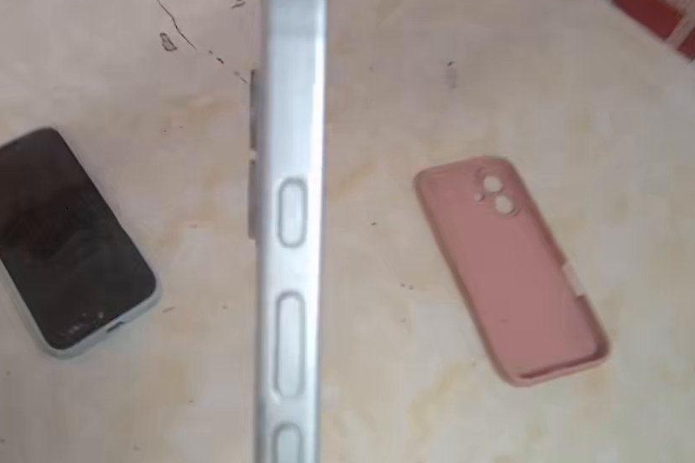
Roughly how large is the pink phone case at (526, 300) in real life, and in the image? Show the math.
Physical size ≈ 15.3 cm
Edges: (463, 162), (561, 375)
Size in pixels = √((561 − 463)² + (375 − 162)²) = 234 px
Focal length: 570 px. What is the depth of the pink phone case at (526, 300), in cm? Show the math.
Distance = focal length × physical size / size in pixels = 570 × 15.3 / 234 = 37.3 cm
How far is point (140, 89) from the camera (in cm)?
43.4
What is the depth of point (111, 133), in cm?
41.0
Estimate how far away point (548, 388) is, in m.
0.34
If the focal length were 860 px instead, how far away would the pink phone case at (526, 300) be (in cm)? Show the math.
Distance = focal length × physical size / size in pixels = 860 × 15.3 / 234 = 56.2 cm
